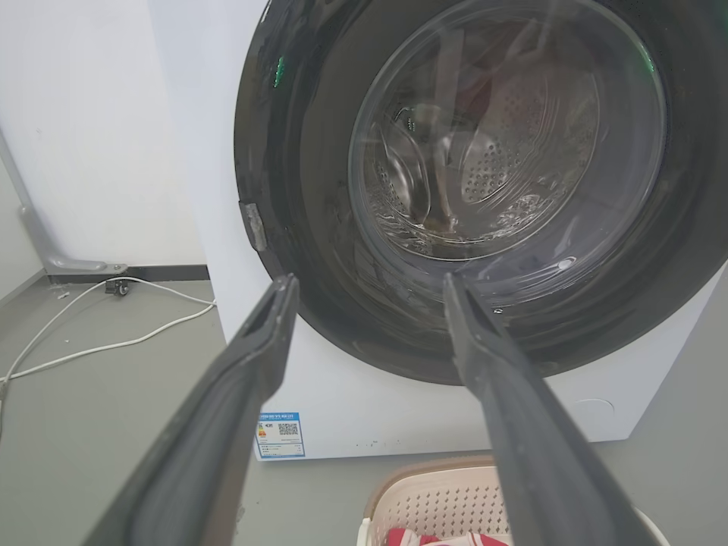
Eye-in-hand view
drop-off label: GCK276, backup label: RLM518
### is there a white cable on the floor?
Yes, a white cable runs across the floor on the left.

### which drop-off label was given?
The drop-off label is GCK276.

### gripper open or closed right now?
The gripper is open.

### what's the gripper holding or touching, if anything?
nothing

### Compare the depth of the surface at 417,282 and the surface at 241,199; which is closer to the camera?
Looks like the surface at 241,199.

